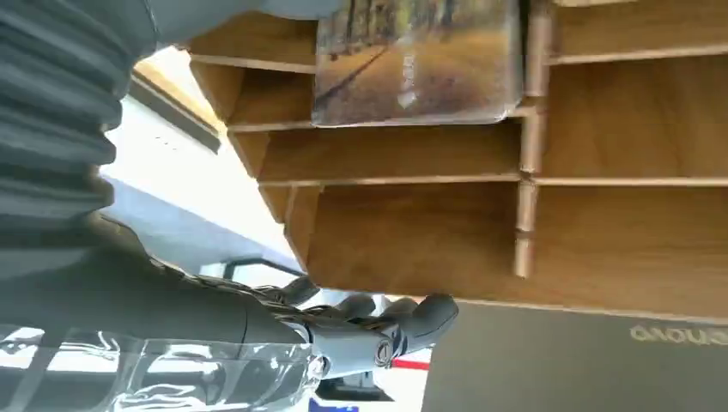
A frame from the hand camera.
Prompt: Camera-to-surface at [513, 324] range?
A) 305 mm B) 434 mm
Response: A)

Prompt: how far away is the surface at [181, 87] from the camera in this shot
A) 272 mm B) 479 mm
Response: A)

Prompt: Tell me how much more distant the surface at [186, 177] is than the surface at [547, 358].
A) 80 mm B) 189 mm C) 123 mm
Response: C)

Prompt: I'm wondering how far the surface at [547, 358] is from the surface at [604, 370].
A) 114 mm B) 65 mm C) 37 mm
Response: C)

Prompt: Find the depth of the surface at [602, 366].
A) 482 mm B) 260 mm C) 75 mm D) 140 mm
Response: B)

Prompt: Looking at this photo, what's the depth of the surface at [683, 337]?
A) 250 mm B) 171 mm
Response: A)

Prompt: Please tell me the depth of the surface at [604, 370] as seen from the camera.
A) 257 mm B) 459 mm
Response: A)

